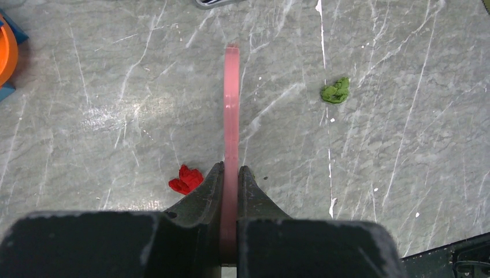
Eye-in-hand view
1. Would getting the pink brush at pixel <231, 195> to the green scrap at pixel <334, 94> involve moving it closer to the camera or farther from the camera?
Farther
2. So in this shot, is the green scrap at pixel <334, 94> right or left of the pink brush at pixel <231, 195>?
Right
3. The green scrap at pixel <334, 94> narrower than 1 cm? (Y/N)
N
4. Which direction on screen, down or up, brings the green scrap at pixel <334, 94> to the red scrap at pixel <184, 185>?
Down
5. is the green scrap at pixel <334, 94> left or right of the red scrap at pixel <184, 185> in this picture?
Right
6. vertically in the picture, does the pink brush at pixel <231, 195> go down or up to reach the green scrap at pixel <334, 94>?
Up
